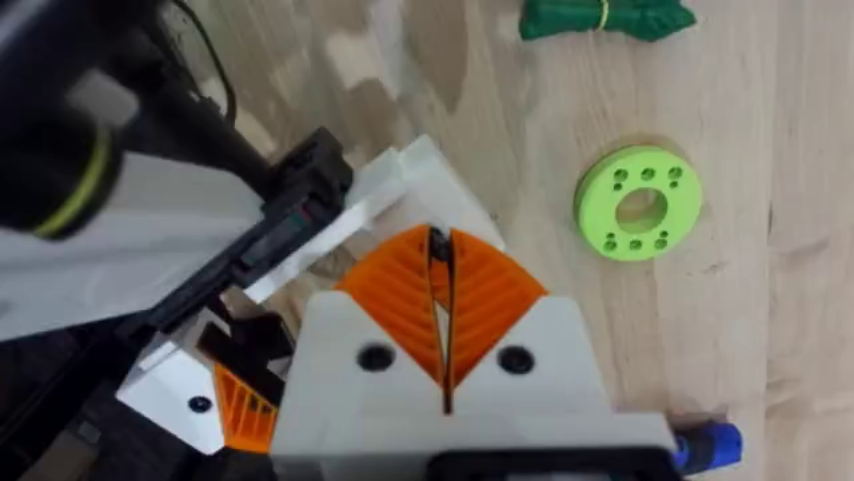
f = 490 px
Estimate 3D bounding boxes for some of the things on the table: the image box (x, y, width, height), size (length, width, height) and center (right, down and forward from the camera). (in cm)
lime green plastic ring: [575, 146, 127, 115], [9.0, 8.5, 2.2], [15.3, -2.9, 36.1] cm

